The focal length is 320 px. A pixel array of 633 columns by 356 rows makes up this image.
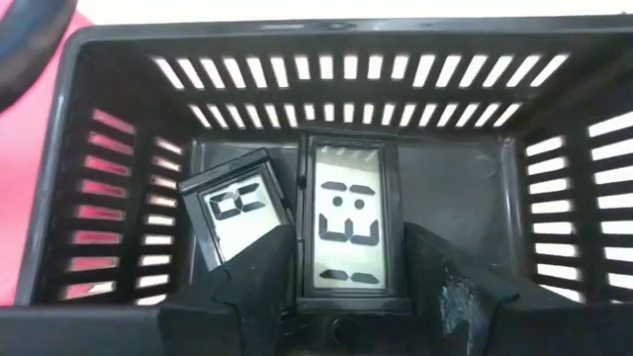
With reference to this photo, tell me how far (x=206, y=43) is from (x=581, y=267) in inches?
4.97

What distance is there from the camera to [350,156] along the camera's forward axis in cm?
10.9

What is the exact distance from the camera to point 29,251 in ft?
0.239

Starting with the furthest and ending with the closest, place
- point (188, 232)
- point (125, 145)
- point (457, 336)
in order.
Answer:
point (188, 232), point (125, 145), point (457, 336)

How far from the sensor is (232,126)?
0.398 feet

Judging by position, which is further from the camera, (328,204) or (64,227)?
(328,204)

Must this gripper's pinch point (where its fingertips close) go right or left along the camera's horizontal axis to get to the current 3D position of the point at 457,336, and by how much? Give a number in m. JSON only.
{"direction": "right", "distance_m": 0.021}

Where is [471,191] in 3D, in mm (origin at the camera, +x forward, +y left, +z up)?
(121, -58, -4)

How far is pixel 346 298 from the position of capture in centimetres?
9.3

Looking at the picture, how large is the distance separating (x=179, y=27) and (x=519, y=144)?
12.1cm

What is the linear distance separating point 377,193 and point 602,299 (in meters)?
0.069

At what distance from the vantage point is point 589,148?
0.094 meters

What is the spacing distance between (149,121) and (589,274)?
0.146 meters

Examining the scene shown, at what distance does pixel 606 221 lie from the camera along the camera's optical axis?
89mm

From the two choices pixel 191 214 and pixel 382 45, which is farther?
pixel 191 214

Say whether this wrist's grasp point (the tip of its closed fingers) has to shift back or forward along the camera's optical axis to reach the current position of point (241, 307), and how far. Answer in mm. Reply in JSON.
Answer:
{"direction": "back", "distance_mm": 50}

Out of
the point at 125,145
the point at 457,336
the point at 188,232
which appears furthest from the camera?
the point at 188,232

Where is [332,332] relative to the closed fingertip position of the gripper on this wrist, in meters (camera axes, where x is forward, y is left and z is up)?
(0.001, 0.005, -0.034)

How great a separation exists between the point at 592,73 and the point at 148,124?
0.441 ft

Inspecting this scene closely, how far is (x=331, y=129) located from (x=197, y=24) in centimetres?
5.1

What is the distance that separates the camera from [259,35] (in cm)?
8.1

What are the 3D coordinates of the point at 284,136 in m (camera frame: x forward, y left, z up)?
(0.127, 0.014, 0.017)

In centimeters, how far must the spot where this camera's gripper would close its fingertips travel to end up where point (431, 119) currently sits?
5.2

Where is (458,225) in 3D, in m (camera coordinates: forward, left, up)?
(0.119, -0.052, -0.017)

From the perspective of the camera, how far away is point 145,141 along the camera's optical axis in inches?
4.21

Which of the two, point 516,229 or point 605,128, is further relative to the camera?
point 516,229

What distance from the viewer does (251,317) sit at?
6.4 cm
